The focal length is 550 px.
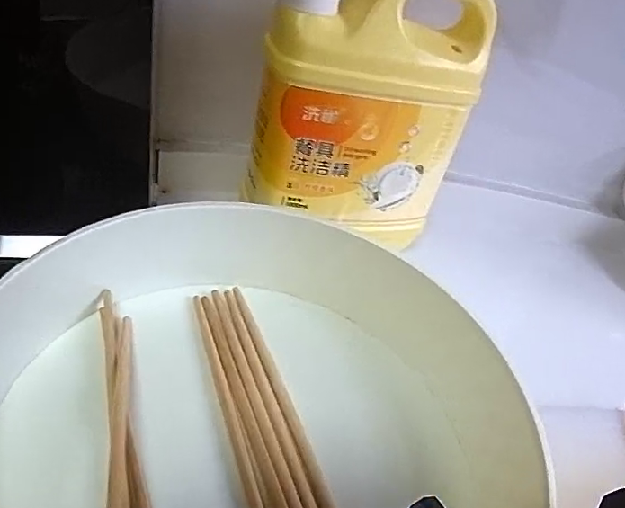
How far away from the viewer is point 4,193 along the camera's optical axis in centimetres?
32.5

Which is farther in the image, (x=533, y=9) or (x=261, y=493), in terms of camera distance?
(x=533, y=9)

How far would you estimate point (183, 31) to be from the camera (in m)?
0.36

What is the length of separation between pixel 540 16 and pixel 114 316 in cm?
38.4

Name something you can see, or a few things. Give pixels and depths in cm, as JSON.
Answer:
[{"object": "yellow dish soap bottle", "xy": [372, 105], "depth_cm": 32.1}, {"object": "white round basin", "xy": [498, 375], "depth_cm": 27.8}]

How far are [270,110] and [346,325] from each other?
5.45 inches

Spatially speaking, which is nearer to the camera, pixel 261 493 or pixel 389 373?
pixel 261 493

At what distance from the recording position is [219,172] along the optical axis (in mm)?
428

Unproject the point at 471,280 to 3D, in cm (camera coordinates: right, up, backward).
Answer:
(13.1, -1.8, -44.2)

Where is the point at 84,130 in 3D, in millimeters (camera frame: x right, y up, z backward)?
(-133, 79, -310)

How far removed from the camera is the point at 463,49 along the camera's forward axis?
1.064 feet

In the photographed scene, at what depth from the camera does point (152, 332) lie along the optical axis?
299 millimetres

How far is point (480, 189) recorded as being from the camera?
0.48 meters

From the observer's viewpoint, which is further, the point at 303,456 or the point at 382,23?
the point at 382,23

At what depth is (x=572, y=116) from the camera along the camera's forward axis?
17.75 inches

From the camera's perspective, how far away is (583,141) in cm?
47.1

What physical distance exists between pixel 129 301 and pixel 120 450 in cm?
9.8
